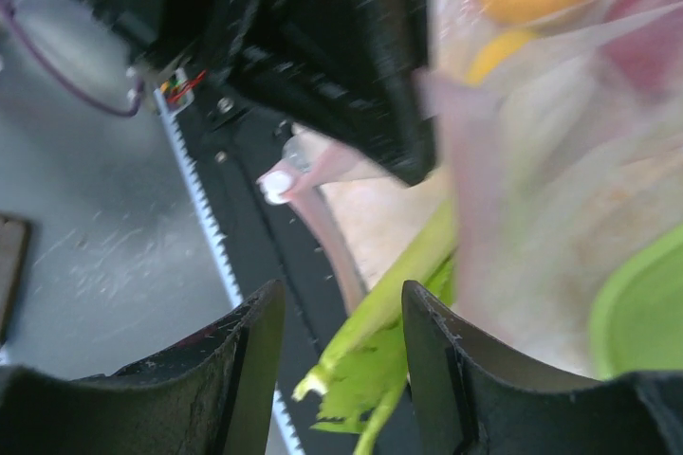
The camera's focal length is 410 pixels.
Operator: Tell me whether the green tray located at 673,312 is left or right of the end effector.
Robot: Right
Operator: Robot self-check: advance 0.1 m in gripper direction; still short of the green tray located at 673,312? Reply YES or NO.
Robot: NO
